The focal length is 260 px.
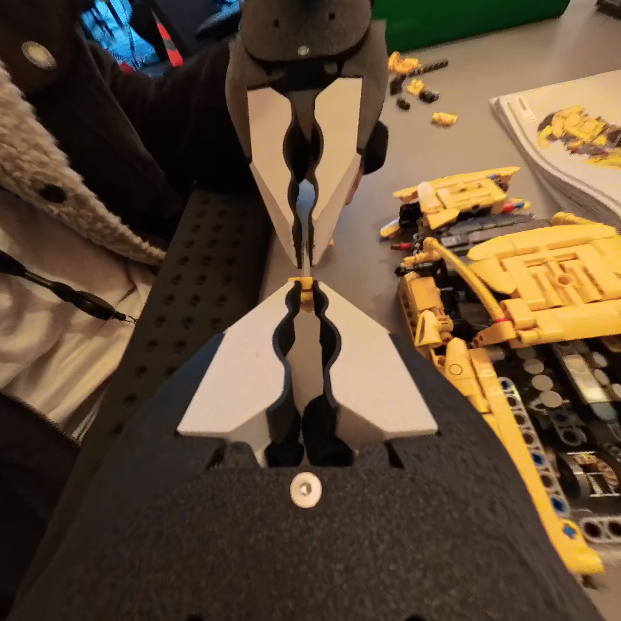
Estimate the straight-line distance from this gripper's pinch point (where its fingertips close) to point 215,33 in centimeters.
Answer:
98.4

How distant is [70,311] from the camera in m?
0.232

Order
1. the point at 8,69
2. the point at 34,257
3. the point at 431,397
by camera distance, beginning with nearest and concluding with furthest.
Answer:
the point at 431,397 → the point at 8,69 → the point at 34,257

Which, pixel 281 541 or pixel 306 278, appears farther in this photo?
pixel 306 278

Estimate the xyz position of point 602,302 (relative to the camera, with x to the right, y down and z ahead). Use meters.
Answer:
(0.131, -0.004, 0.117)

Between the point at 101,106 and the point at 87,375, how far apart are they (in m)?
0.229

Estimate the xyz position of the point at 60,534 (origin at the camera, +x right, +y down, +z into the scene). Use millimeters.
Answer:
(-146, 131, 153)

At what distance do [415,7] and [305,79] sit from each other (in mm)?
398

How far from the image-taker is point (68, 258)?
228mm

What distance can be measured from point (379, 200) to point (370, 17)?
147 millimetres

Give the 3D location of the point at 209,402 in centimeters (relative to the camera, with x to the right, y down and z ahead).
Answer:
(-2.7, 2.5, 7.1)

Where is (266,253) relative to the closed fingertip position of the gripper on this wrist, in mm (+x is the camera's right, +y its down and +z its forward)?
(-45, -44, 116)

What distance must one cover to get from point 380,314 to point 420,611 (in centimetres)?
18.2

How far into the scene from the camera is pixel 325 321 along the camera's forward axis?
102mm

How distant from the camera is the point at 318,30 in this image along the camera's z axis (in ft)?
0.460

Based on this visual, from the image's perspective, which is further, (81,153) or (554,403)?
(81,153)

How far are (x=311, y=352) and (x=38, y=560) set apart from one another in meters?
0.198

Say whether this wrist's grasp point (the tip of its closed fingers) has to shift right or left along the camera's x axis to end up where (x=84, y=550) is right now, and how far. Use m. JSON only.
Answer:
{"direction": "left", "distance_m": 0.038}

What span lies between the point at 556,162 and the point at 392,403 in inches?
12.09

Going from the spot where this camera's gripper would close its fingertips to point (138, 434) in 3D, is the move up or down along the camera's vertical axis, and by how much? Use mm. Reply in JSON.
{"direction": "down", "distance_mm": 45}

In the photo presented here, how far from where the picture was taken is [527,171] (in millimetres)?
247

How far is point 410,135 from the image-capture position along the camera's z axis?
31.4 centimetres

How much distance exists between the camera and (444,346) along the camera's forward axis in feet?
0.514

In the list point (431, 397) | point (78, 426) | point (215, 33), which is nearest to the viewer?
point (431, 397)

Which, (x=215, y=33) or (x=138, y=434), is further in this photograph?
(x=215, y=33)

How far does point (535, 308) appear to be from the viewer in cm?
12.3

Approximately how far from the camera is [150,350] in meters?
0.207
